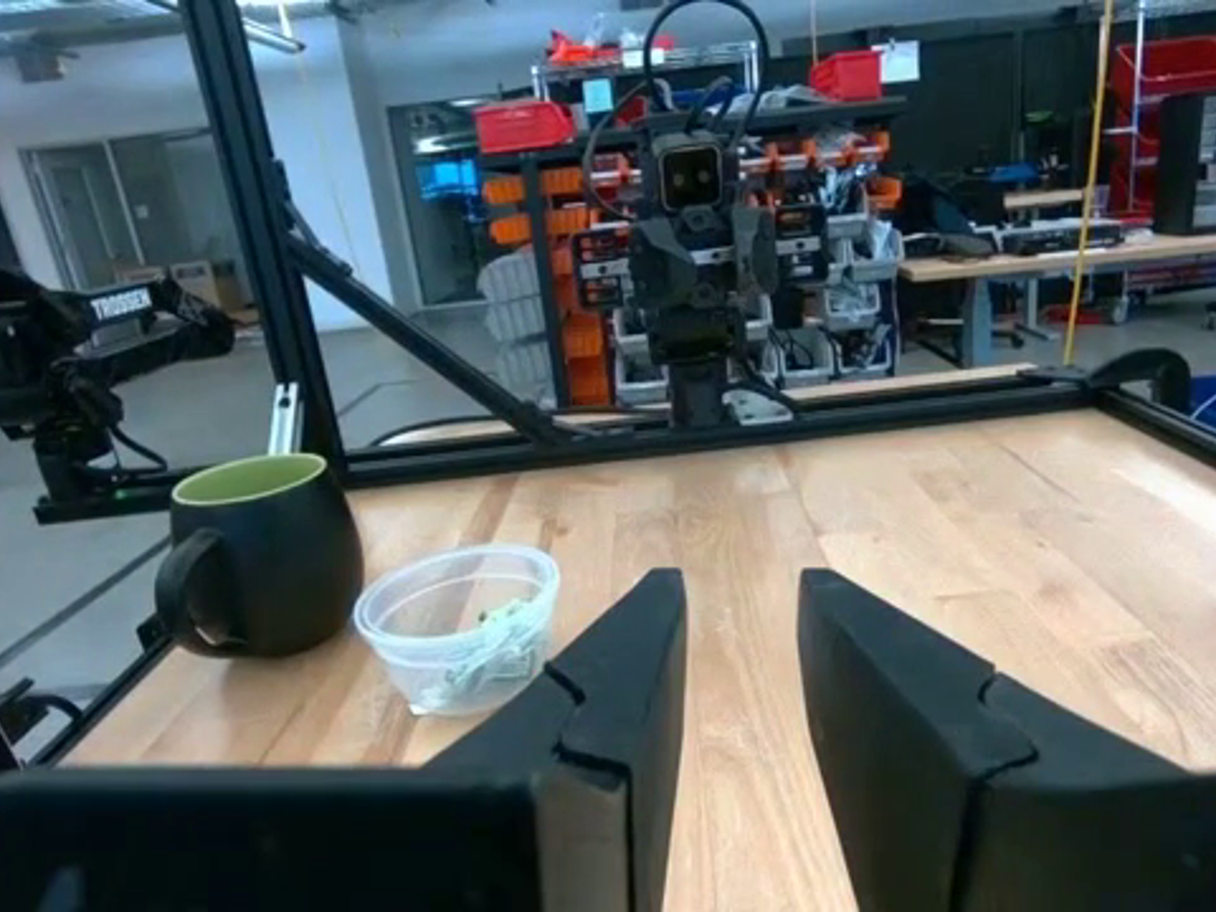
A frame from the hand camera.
### Is the dark green mug thinner than 60 mm across?
No.

### State which way the handle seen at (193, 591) must move sideways for it to be horizontally centred in the photo.
Right.

